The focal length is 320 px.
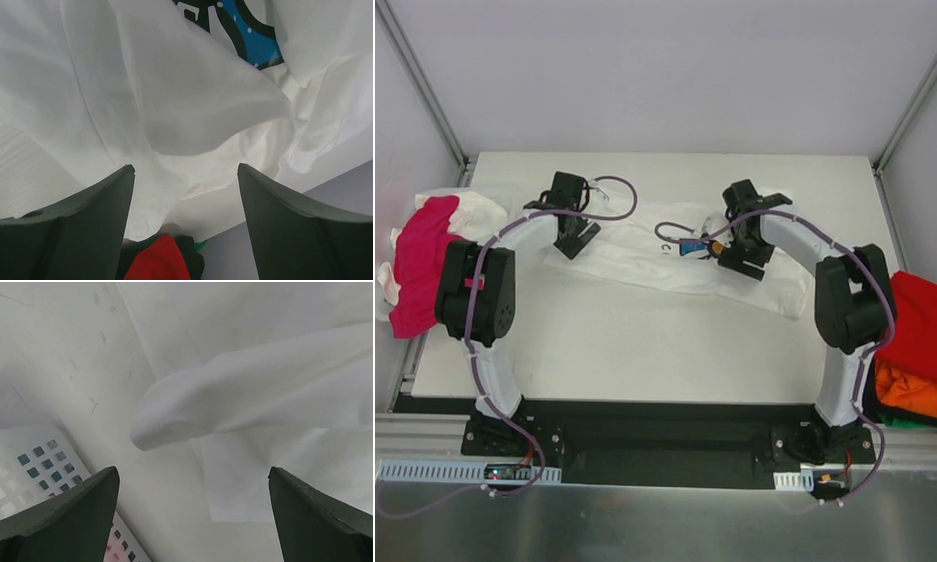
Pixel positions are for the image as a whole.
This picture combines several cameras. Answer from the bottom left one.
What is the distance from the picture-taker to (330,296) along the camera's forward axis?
130 millimetres

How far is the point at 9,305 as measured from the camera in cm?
22.7

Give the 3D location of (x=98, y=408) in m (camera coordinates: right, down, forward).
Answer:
(-0.062, -0.009, 0.226)

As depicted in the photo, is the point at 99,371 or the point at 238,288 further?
the point at 99,371

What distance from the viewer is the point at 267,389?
5.37 inches

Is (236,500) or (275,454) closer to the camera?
(275,454)

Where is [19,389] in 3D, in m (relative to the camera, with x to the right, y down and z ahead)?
(-0.137, -0.026, 0.263)

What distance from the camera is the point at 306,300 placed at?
0.444ft

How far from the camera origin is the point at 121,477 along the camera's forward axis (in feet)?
0.80

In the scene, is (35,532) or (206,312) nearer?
(35,532)

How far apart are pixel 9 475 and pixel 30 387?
0.283ft

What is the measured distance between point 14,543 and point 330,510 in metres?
0.08

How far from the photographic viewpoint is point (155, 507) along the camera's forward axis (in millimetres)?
239

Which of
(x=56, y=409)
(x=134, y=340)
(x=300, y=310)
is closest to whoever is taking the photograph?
(x=300, y=310)

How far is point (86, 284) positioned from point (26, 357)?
0.288 ft

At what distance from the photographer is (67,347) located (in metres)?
0.22

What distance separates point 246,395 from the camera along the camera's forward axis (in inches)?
5.51

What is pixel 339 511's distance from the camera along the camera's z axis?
0.09 meters

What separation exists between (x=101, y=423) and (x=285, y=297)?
0.493 feet

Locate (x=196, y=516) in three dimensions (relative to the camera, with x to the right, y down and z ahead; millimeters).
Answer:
(7, 68, 223)

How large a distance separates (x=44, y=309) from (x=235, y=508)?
182 mm

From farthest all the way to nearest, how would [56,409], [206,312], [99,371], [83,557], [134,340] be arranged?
[56,409]
[99,371]
[134,340]
[206,312]
[83,557]
